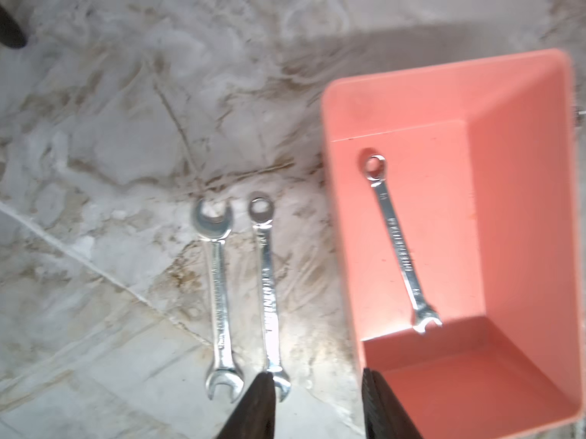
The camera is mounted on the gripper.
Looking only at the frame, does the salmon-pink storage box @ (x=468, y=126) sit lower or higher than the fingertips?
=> In the frame, the salmon-pink storage box @ (x=468, y=126) appears higher than the fingertips.
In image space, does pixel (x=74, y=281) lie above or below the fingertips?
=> In the shot, pixel (x=74, y=281) is above the fingertips.
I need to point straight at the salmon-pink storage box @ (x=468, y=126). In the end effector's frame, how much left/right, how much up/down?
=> Move 0.134 m right and 0.066 m up.
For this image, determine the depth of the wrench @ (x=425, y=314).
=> The wrench @ (x=425, y=314) sits about 0.243 m away.
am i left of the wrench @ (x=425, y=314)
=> Yes
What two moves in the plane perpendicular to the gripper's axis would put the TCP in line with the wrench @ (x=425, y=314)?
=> Move the gripper 0.098 m right and 0.083 m down.
